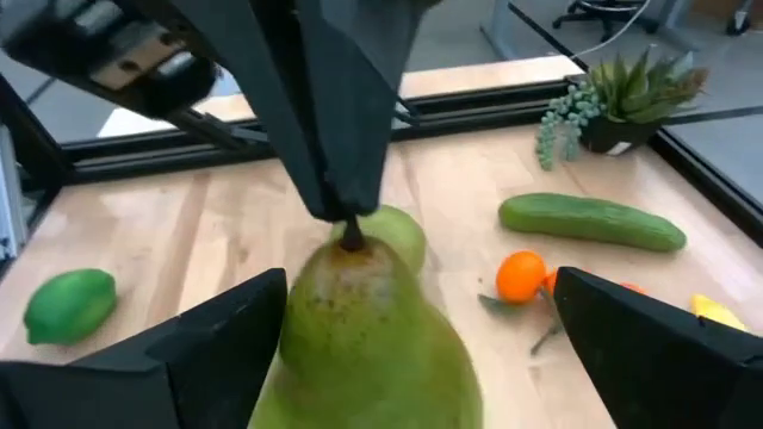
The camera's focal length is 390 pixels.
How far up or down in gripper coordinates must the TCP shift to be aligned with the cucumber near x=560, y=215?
Down 67 mm.
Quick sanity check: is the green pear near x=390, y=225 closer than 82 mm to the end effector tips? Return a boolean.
False
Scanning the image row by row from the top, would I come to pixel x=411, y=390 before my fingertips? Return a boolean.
False.
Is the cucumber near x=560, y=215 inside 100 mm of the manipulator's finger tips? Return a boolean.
False
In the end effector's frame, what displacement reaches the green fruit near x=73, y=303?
Left 260 mm, down 117 mm, forward 165 mm.
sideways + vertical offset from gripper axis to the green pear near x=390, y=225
Left 5 mm, down 59 mm.
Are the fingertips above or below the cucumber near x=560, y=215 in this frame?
Below.
